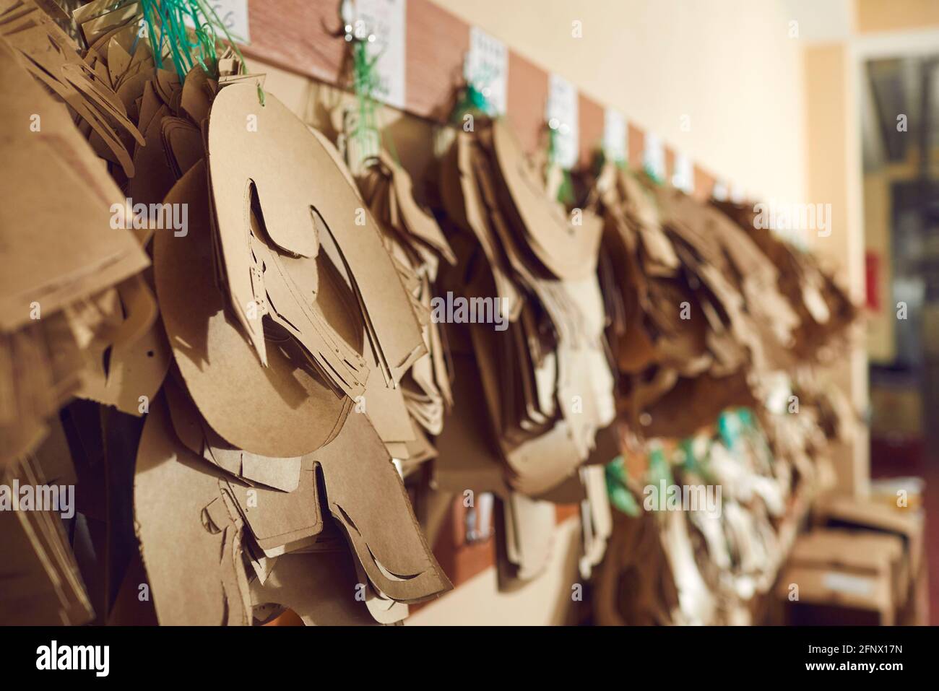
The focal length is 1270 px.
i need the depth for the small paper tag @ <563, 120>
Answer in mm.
Approximately 1896 mm
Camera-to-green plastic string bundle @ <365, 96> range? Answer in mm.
Approximately 1446 mm
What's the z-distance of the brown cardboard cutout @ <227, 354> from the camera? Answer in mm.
Approximately 1093 mm
